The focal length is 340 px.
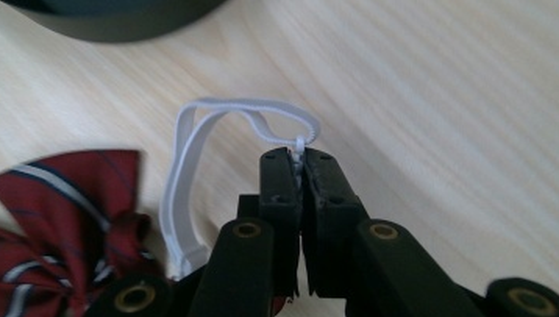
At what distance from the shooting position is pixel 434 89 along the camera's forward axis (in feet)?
0.494

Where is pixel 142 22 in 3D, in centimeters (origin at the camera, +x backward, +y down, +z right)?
(-13.1, -5.4, -5.4)

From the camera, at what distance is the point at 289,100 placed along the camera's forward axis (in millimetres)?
149

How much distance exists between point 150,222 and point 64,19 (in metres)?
0.088

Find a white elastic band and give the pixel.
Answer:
(199, 156)

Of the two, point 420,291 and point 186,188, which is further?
point 186,188

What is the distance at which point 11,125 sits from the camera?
147 millimetres

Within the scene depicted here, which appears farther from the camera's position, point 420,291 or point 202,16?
point 202,16

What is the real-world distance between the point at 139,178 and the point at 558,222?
0.181 metres

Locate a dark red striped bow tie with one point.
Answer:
(39, 227)

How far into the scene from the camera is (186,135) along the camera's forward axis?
0.481 ft

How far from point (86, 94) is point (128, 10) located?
0.050m

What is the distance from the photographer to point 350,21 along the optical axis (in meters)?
0.151

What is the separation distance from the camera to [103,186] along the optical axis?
0.141m

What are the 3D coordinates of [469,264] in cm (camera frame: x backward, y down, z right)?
(-15.0, 4.5, 8.0)

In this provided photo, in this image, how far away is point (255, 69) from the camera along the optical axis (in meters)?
0.149

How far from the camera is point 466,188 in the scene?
0.150 m

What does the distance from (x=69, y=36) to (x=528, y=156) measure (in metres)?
0.209
